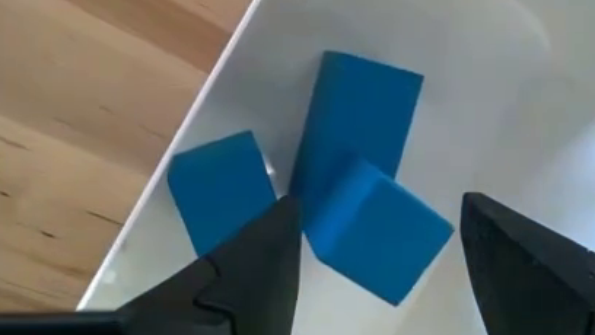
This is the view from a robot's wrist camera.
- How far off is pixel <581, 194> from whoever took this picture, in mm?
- 175 millimeters
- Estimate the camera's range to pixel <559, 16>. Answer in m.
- 0.178 meters
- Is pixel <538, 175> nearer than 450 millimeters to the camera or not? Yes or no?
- yes
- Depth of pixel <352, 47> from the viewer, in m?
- 0.181 meters
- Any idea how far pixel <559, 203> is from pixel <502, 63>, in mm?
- 63 millimeters
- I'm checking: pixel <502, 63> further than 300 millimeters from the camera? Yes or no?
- no
